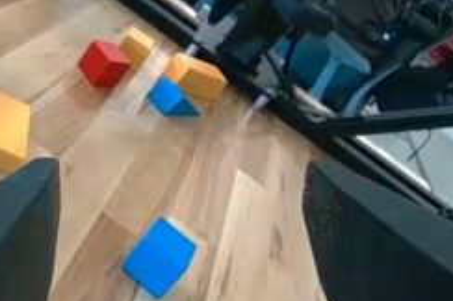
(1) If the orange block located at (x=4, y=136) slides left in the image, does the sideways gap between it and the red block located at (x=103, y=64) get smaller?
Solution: No.
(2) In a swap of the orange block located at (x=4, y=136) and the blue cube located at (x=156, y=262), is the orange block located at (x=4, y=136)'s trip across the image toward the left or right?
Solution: Right.
